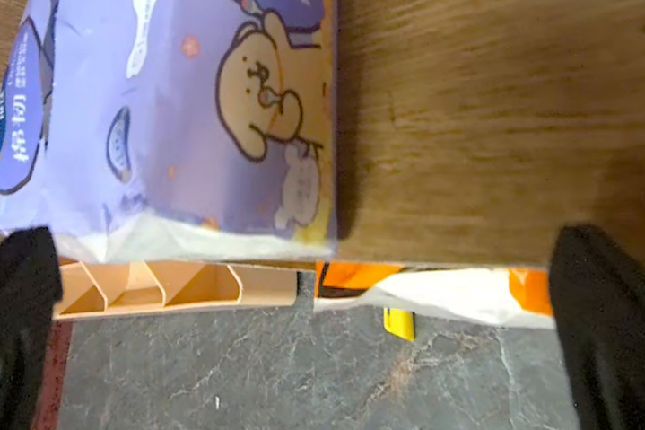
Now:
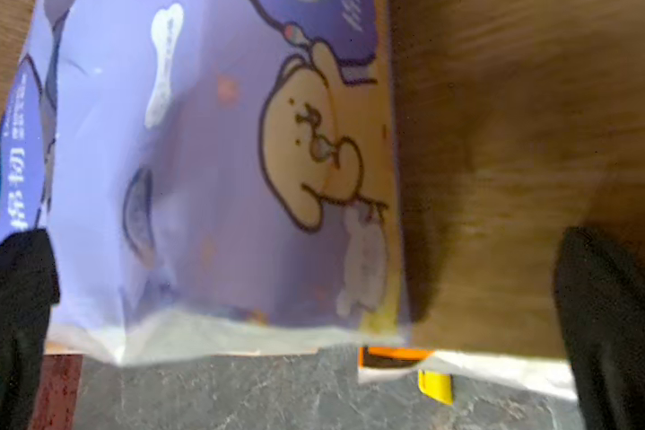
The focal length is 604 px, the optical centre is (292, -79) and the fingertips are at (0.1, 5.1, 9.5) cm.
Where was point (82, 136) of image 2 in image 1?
[75, 83]
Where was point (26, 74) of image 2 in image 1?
[27, 34]
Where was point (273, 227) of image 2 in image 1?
[225, 156]
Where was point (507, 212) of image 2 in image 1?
[417, 152]
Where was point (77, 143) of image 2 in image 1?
[70, 89]
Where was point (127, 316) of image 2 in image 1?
[109, 225]
